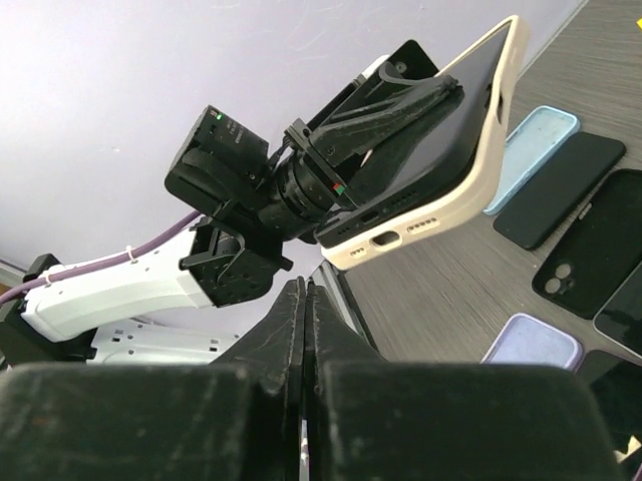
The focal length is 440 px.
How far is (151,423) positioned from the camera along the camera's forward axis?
0.031 metres

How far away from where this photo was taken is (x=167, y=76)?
623 millimetres

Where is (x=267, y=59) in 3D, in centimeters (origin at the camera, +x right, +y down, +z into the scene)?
(-8.0, -26.9, 64.1)

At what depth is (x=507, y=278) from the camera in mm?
488

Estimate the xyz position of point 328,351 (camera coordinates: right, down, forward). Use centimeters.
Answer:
(0.1, 2.1, 8.4)

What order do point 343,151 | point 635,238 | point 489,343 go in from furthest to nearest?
point 489,343 → point 635,238 → point 343,151

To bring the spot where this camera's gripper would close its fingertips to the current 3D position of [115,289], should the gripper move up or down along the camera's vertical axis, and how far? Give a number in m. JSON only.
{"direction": "down", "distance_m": 0.026}

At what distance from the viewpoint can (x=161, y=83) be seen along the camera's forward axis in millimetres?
625

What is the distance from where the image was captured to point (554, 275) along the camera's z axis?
442mm

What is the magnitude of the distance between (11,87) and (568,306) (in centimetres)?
73.8

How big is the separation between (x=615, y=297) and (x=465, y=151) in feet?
1.064

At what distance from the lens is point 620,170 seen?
1.432 ft

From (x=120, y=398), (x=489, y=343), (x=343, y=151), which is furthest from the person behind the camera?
(x=489, y=343)

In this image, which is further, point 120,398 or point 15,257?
point 15,257

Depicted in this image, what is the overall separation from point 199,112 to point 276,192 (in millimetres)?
402

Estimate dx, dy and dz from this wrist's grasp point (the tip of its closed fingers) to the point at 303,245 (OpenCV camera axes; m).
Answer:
(-0.028, -0.009, 0.665)

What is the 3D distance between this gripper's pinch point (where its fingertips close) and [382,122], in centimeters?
10.3

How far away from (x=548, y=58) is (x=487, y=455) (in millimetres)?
722

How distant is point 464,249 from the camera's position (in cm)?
56.2

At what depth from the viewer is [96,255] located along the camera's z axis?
72.8 centimetres

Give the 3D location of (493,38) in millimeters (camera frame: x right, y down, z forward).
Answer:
(84, -99, 213)

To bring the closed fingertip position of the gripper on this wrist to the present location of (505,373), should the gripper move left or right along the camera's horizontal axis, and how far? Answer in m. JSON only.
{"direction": "right", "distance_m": 0.020}

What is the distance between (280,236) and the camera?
34.9 centimetres

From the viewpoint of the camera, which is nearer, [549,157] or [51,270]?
[51,270]

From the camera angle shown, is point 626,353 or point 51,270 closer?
point 626,353

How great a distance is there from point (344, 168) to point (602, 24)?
1.771 feet

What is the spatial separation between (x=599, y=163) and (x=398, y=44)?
0.352m
